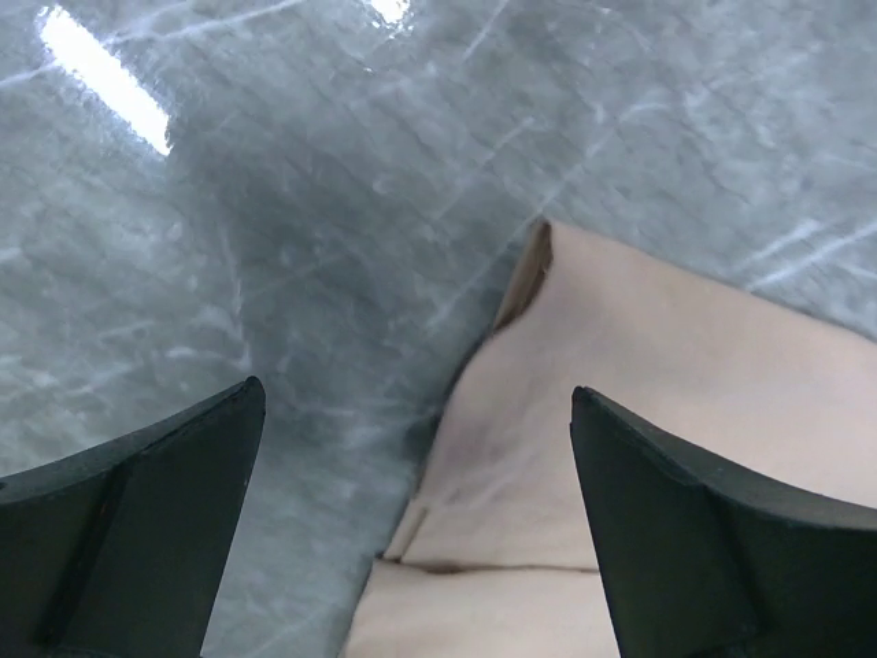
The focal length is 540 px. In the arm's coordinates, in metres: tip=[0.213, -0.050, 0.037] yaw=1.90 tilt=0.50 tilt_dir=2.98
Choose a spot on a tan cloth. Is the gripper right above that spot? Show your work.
Tan cloth: at (765, 384)
Where the gripper would land: (396, 347)
Error right in the picture ≈ 0.152 m
Error up in the picture ≈ -0.032 m
Picture right, in the arm's axes = (cos(yaw), sin(yaw)) = (cos(1.90), sin(1.90)) = (-0.323, 0.946)
Picture up, in the arm's axes = (-sin(yaw), cos(yaw)) = (-0.946, -0.323)
Move = error right · picture right + error up · picture up = 0.152 · (-0.323, 0.946) + (-0.032) · (-0.946, -0.323) = (-0.019, 0.154) m
Goal = tip + move = (0.213, -0.050) + (-0.019, 0.154) = (0.194, 0.104) m
Distance to move = √((-0.019)² + 0.154²) = 0.155 m
Lined up (within 0.02 m)? 0.155 ≥ 0.02, so no
